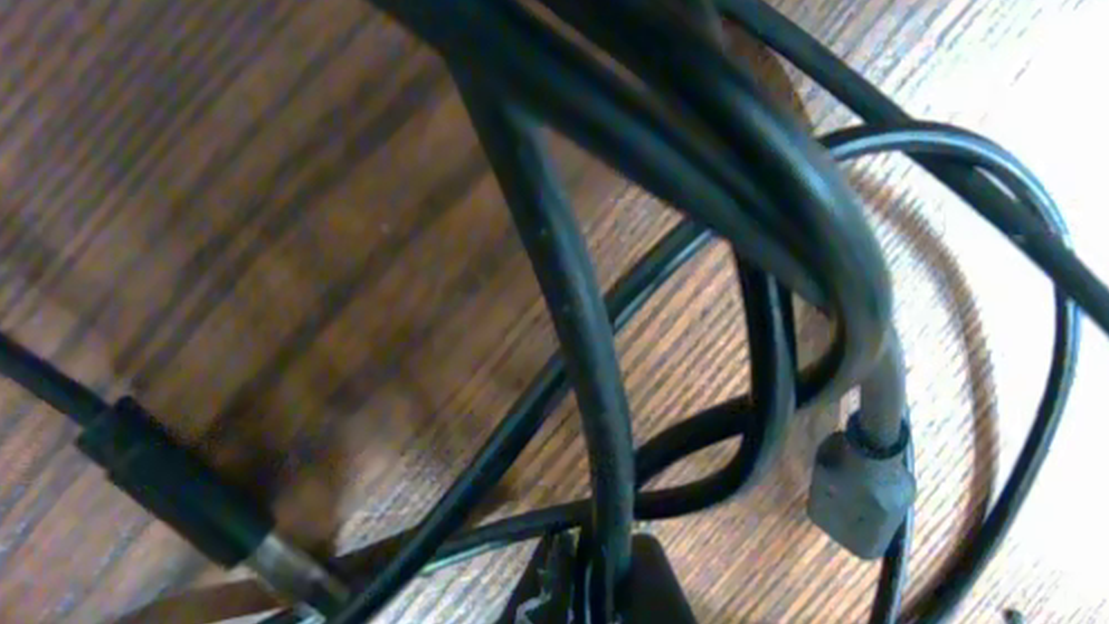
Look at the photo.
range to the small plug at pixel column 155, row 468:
3.4 inches.
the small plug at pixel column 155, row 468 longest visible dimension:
1.5 inches.
